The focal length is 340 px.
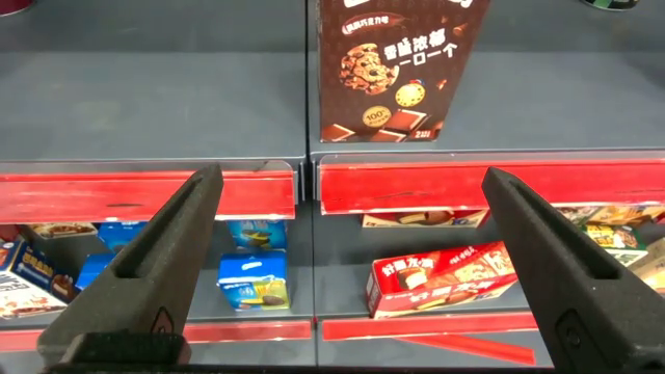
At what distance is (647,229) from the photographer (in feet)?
2.147

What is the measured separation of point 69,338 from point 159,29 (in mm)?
372

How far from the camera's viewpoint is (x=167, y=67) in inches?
12.40

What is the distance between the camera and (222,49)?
33.3cm

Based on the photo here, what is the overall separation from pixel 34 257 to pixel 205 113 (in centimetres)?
44.6

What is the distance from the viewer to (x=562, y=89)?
30.1 centimetres

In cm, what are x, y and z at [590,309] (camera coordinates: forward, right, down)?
(7.2, 5.6, 2.7)

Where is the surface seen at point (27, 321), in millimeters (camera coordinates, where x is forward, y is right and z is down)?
(575, -515, 231)

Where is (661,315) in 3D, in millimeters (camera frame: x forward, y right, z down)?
(68, 67, 26)

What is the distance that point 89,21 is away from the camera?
1.183 ft

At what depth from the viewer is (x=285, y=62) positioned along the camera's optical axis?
32.2 cm

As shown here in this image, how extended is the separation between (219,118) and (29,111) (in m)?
0.157

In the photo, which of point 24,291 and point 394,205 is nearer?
point 394,205

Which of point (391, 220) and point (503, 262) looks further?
point (391, 220)

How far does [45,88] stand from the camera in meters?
0.294

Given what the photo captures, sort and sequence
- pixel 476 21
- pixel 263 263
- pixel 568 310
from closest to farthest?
pixel 568 310 → pixel 476 21 → pixel 263 263

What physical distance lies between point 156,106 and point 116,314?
0.256 m

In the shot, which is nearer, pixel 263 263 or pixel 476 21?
pixel 476 21

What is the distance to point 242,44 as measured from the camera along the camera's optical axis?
0.338 metres

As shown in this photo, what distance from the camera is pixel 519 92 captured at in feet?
0.973

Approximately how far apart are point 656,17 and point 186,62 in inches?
20.08

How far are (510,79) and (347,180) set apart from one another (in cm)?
18.6

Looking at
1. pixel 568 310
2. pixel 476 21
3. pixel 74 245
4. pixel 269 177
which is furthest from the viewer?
pixel 74 245
